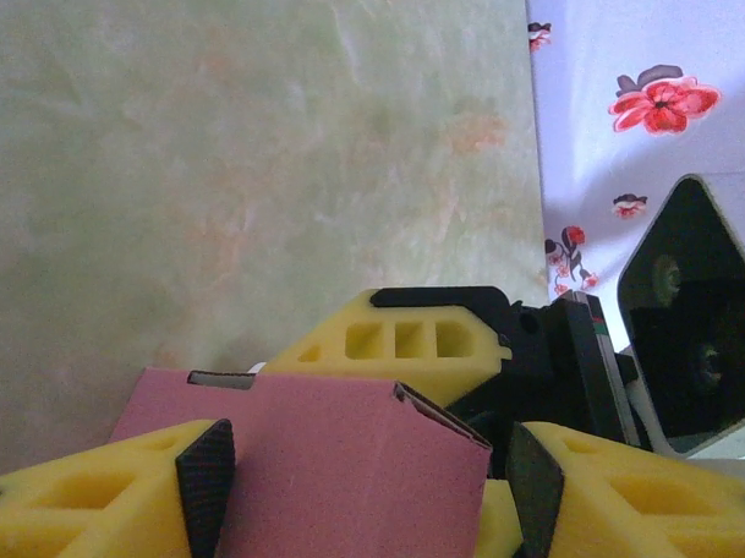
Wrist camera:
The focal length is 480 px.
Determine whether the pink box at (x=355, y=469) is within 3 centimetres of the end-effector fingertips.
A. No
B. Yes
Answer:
B. Yes
